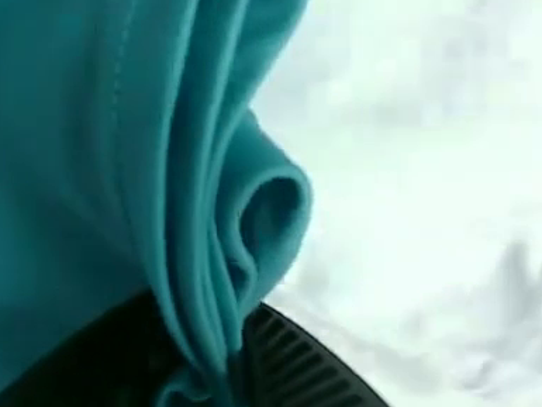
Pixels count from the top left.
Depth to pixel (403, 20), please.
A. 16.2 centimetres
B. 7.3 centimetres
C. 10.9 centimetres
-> A. 16.2 centimetres
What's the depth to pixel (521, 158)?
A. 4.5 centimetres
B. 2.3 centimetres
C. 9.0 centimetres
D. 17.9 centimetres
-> D. 17.9 centimetres
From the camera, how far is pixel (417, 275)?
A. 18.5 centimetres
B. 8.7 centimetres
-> A. 18.5 centimetres
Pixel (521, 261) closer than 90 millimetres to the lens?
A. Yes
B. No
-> B. No
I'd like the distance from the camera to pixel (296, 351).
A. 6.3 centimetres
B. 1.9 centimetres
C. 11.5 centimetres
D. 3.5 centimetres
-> C. 11.5 centimetres
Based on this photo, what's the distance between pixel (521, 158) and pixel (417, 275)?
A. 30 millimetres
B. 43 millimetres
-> B. 43 millimetres
